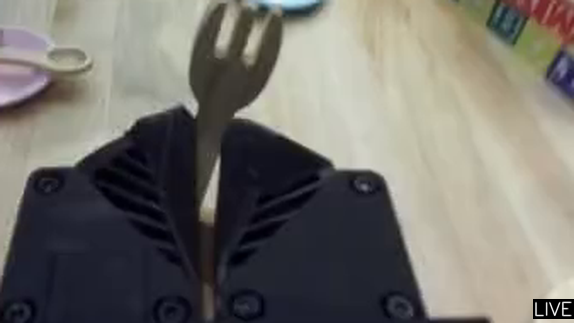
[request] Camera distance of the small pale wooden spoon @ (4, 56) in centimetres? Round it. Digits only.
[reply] 37
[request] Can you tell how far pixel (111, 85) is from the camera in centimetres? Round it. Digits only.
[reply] 39
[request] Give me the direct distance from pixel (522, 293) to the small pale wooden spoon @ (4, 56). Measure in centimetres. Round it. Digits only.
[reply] 32
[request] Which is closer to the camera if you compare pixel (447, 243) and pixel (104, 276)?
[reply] pixel (104, 276)
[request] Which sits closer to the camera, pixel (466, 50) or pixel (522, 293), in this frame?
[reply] pixel (522, 293)
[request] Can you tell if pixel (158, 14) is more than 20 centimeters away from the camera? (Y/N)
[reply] Y
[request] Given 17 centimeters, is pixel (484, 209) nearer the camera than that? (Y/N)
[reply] N
